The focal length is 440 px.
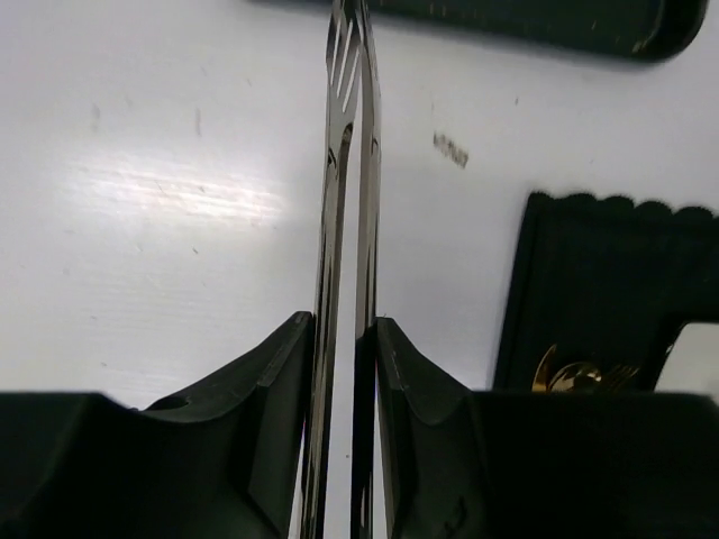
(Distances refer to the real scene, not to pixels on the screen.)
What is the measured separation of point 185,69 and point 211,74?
0.017 meters

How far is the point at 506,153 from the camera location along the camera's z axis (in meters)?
0.319

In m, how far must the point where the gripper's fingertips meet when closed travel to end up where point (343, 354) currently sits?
0.176

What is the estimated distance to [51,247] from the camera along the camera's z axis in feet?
0.955

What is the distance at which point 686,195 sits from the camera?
341 mm

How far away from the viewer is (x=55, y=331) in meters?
0.300

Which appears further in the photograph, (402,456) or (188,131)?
(188,131)

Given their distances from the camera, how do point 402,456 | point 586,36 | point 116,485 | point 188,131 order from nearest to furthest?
point 116,485 < point 402,456 < point 188,131 < point 586,36

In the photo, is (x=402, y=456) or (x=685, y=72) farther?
(x=685, y=72)

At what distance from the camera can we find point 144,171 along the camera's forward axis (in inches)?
11.48

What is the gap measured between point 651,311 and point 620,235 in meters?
0.068

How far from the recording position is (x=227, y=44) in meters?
0.286

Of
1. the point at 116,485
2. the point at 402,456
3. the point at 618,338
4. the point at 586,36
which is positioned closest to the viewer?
the point at 116,485

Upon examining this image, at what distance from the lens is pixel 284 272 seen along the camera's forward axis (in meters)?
0.313

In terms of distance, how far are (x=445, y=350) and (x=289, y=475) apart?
237 millimetres

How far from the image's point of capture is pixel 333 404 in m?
0.328

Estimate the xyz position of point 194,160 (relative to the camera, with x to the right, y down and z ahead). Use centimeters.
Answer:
(-11.0, -7.6, 29.4)

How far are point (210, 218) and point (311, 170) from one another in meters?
0.077

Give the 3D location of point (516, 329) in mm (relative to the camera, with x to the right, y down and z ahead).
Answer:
(119, 43, 336)

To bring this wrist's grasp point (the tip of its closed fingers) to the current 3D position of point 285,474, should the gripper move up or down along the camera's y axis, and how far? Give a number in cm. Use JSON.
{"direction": "down", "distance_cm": 3.4}

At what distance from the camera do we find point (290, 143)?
300 millimetres

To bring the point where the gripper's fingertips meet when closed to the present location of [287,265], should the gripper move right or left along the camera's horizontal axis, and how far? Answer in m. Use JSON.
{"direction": "left", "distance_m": 0.045}

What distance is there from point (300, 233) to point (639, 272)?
0.264 m

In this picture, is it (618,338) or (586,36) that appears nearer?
(586,36)

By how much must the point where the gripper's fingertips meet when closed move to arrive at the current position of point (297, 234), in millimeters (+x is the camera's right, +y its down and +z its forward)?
(-38, -44, 161)

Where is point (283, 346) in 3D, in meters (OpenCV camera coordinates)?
(-0.019, 0.018, 0.112)

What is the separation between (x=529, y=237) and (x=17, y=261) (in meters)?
0.355
